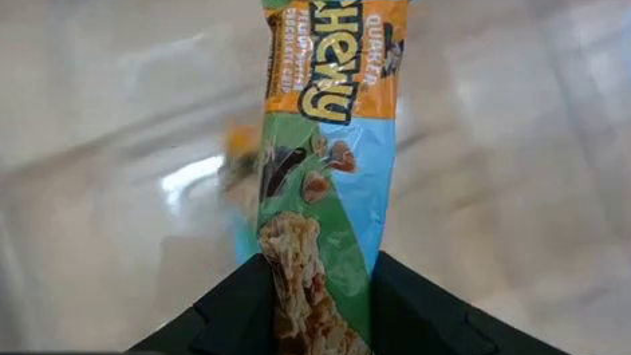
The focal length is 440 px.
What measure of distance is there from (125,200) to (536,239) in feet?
0.649

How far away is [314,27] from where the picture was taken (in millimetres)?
102

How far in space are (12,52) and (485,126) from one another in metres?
0.230

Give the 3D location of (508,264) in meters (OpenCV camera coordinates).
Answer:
(0.092, 0.042, 0.214)

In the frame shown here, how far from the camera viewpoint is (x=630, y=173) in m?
0.226

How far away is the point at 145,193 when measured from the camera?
7.78 inches

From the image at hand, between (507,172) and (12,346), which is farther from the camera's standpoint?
(507,172)

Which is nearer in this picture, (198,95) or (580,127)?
(198,95)

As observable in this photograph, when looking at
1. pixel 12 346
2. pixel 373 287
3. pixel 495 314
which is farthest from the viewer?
pixel 495 314

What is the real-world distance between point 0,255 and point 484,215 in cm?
22.7

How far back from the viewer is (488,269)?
21.3 centimetres

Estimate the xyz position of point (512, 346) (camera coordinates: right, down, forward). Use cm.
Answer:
(2.8, 2.4, 6.2)

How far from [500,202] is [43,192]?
0.714ft

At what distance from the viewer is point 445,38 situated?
22.2 centimetres

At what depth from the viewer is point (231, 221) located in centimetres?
20.1

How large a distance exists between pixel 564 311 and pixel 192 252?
0.593 ft

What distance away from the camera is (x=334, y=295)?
92 millimetres

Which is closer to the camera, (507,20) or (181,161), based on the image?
(181,161)

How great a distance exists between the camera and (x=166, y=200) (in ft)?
0.651

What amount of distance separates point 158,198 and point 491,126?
0.538 ft

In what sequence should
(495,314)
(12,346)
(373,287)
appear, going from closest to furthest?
(373,287) < (12,346) < (495,314)

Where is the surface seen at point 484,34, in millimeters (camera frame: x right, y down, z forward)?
(83, -71, 225)

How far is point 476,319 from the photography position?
0.071m
